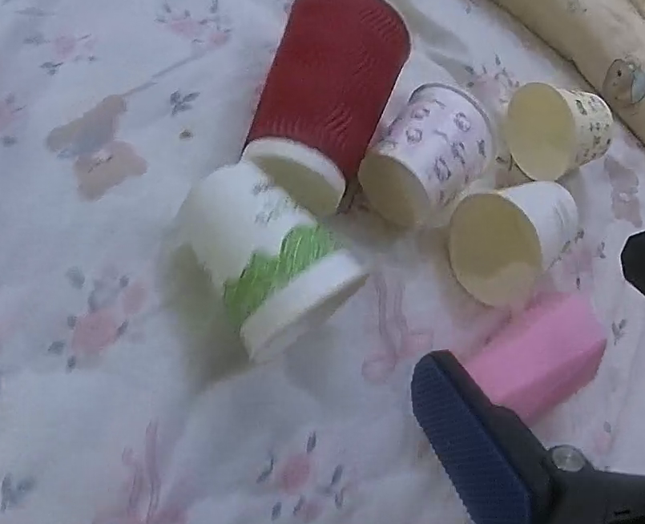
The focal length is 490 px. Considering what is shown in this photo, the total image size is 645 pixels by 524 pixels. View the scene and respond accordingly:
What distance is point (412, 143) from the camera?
271 millimetres

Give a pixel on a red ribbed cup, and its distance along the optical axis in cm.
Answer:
(328, 86), 26.1 cm

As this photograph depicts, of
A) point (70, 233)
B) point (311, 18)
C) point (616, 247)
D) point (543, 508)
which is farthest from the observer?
point (616, 247)

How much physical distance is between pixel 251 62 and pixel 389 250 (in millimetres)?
158

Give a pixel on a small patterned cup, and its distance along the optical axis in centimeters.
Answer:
(556,131), 31.3 centimeters

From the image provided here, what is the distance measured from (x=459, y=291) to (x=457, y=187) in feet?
0.224

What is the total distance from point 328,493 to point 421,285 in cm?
13.5

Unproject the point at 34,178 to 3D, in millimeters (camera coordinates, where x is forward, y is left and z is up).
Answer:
(245, 163, 47)

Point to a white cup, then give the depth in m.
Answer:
(512,243), 0.277 m

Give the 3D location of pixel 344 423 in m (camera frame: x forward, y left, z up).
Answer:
(0.265, -0.015, -0.089)

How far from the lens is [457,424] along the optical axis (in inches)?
3.88

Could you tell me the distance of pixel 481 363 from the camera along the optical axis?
0.855 ft

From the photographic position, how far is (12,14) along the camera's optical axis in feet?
0.857

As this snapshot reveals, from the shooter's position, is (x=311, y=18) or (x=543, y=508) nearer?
(x=543, y=508)

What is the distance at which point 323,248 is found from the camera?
22.3 cm

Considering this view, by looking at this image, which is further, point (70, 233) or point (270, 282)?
point (70, 233)

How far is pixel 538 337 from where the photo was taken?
263 millimetres

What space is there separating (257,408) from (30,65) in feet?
0.845

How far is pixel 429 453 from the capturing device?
0.895 ft

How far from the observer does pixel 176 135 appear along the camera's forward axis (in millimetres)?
284

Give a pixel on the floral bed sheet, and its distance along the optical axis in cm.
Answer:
(39, 179), 24.6 cm

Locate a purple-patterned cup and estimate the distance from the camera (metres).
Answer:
(428,163), 0.268 metres
